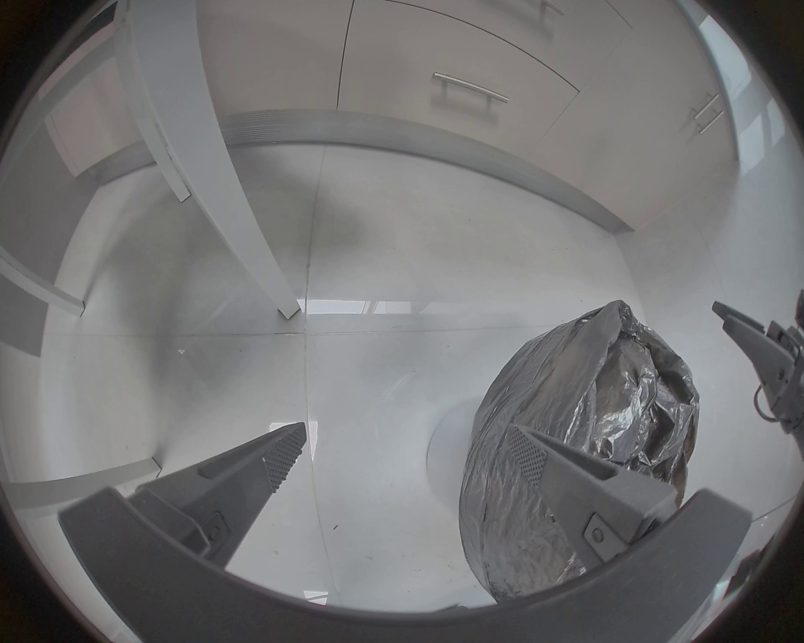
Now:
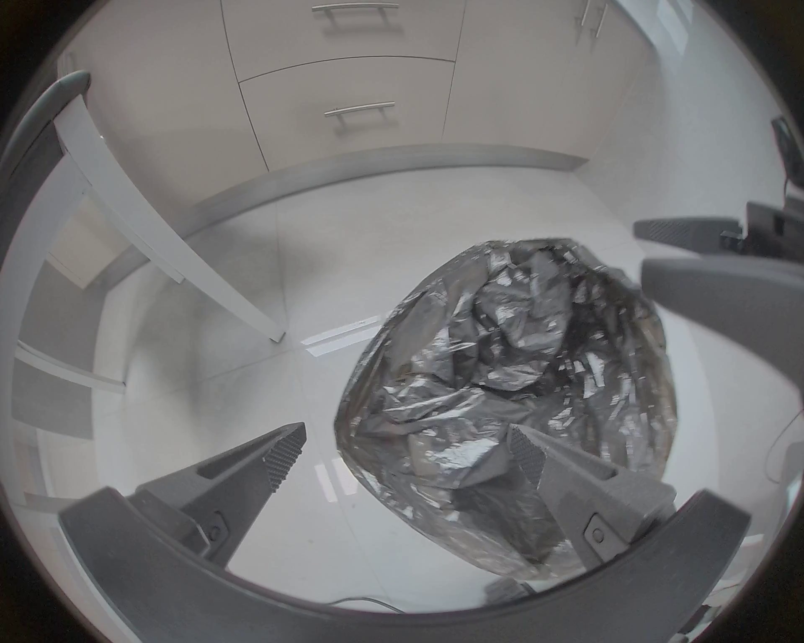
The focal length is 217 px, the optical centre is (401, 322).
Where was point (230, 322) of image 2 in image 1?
[231, 271]
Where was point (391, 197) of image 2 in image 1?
[454, 193]
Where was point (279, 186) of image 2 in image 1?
[337, 131]
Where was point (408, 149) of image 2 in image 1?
[488, 151]
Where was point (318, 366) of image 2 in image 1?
[331, 363]
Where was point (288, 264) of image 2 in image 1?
[323, 224]
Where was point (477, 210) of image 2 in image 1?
[532, 242]
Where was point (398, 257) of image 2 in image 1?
[449, 263]
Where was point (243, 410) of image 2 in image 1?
[223, 390]
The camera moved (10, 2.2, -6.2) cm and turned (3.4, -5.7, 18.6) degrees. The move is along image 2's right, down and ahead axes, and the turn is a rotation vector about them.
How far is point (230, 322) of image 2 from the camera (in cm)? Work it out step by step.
Same point in image 1: (231, 271)
Lens distortion: too large to triangulate
Depth ≈ 37.5 cm
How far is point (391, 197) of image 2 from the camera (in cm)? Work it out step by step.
Same point in image 1: (454, 193)
Lens distortion: too large to triangulate
Depth ≈ 53.5 cm
